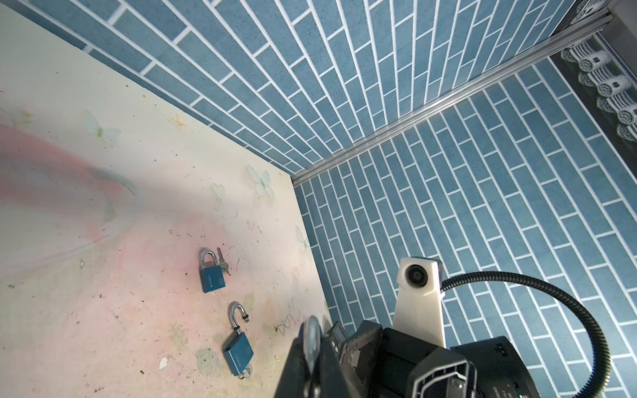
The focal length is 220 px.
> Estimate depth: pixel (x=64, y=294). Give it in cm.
about 21 cm
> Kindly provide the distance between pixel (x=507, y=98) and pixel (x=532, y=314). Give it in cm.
about 57 cm
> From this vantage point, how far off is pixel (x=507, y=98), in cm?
about 65 cm
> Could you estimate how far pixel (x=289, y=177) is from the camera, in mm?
about 824 mm
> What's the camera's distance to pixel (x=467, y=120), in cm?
about 69 cm
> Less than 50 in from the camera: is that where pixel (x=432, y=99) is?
yes
